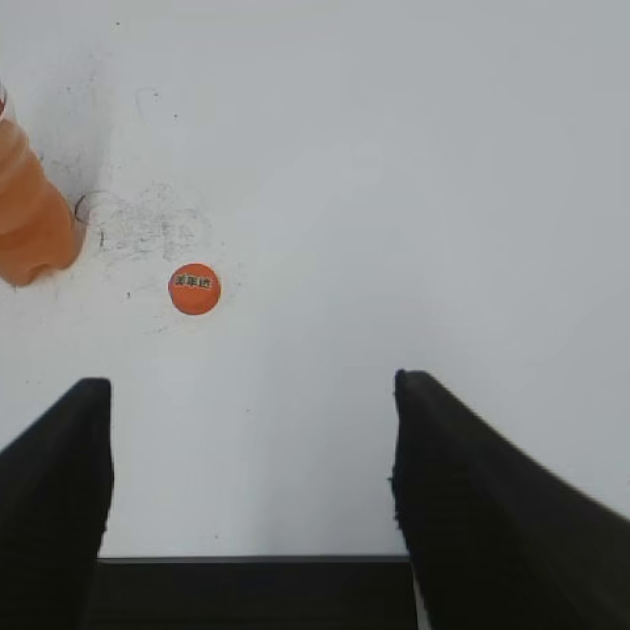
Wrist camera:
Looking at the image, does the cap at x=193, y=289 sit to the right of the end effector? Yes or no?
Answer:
no
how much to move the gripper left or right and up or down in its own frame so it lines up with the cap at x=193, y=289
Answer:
left 0.031 meters, down 0.077 meters
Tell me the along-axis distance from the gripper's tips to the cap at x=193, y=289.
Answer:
about 0.234 meters
